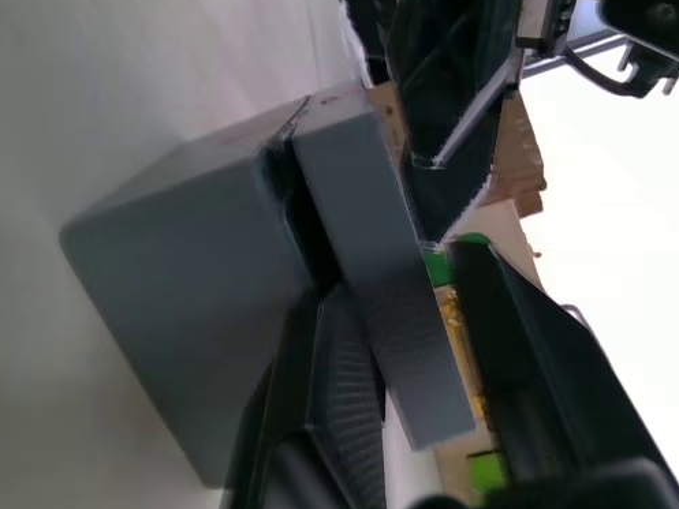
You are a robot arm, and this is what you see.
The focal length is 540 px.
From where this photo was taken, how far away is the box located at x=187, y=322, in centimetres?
9.9 centimetres
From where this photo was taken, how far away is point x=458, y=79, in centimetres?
10.5 centimetres
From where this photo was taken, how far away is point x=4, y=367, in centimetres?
8.0 centimetres
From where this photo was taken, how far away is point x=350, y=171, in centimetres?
9.0 centimetres
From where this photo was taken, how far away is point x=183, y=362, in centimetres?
10.4 centimetres
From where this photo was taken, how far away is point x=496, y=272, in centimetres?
7.7 centimetres
